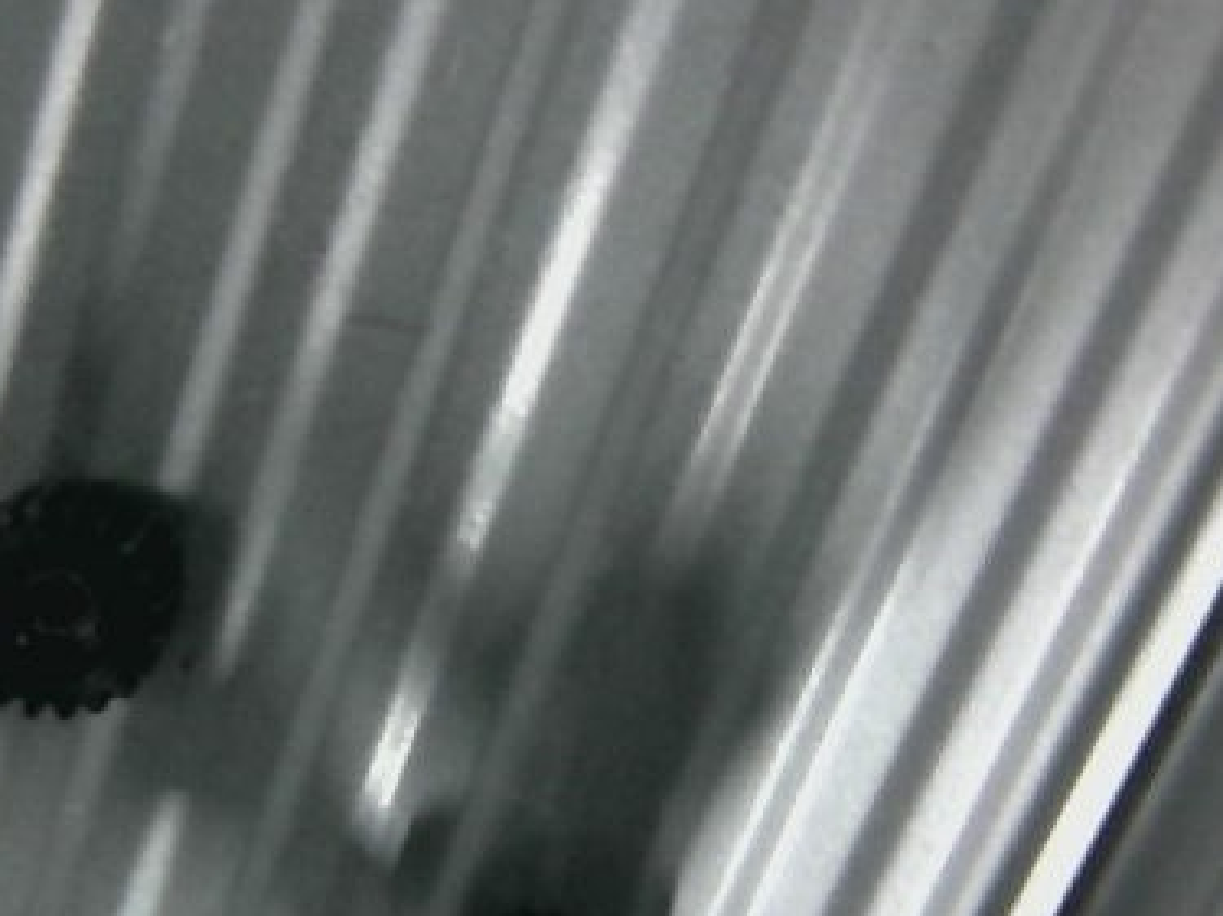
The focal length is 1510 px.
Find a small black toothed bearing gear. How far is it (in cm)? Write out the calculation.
Position in the image: (63, 578)
Edge pixels: (60, 484), (60, 715)
Apparent span = 715 - 484 = 231 px
Physical span ≈ 2.2 cm
Distance from the camera = focal length × physical span / apparent span = 1510 × 2.2 / 231 = 14.4 cm
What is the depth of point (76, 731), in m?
0.157
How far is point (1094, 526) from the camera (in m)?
0.149
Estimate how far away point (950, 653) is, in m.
0.153
